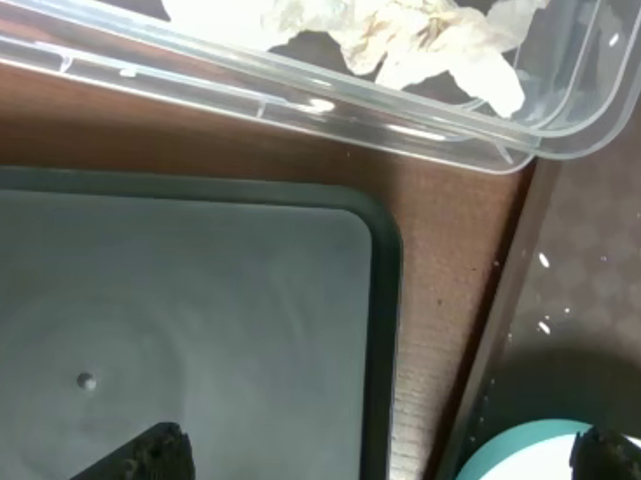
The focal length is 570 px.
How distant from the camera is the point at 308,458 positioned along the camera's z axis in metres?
0.260

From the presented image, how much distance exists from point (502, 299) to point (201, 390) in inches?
5.60

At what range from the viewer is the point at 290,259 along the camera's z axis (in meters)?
0.256

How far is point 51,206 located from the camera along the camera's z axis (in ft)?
0.857

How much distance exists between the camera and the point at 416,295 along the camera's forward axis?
256mm

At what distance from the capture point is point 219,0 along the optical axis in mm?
222

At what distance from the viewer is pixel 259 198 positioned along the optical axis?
0.256 meters

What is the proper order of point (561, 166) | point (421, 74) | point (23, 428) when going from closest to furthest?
point (421, 74)
point (561, 166)
point (23, 428)

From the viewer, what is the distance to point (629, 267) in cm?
24.8

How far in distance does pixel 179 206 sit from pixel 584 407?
207 millimetres

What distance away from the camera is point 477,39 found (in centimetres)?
20.8

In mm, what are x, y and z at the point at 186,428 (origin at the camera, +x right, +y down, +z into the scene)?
(-60, 86, 263)

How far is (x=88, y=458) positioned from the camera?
0.874 ft

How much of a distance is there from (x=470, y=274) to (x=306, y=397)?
0.307 feet

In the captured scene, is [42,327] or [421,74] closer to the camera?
[421,74]

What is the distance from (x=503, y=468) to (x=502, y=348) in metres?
0.053

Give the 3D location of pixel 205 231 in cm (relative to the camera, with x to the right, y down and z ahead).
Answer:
(-5.0, -0.4, 25.7)

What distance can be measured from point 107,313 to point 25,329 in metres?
0.037

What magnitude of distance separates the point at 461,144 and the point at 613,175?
72mm

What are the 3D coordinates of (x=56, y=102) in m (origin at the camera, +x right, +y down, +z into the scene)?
(-0.113, -0.060, 0.260)

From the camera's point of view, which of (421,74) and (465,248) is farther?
(465,248)

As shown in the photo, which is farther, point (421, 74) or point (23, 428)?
point (23, 428)

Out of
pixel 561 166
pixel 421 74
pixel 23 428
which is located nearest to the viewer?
pixel 421 74
